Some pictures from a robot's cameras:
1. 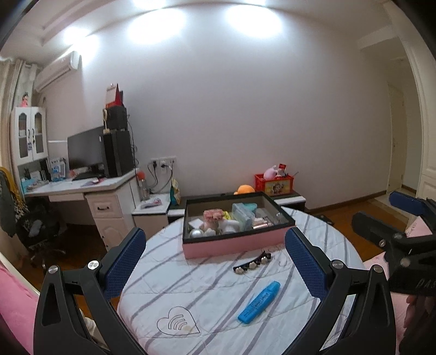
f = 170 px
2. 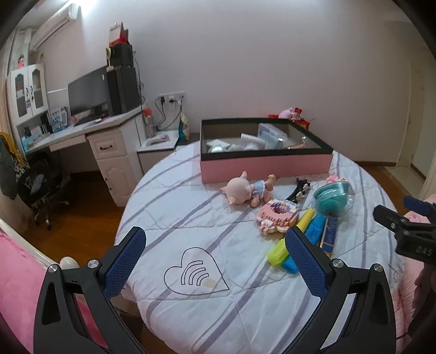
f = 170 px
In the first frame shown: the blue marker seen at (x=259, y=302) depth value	0.22 m
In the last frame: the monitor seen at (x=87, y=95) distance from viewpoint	1.06 m
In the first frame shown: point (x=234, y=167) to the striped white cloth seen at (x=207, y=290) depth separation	1.31 m
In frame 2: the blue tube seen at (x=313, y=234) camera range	0.18 m
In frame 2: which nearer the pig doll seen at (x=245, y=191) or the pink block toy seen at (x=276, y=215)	the pink block toy
